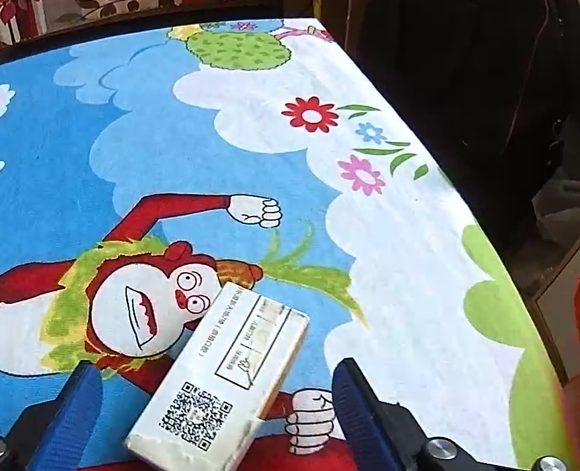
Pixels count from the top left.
What's the distance to the point at (474, 101) from the camera position? 68.0 centimeters
What's the distance to the point at (252, 111) from the camera position? 25.1 centimeters
What's the distance to the point at (180, 318) from the camera position? 14.9 centimeters
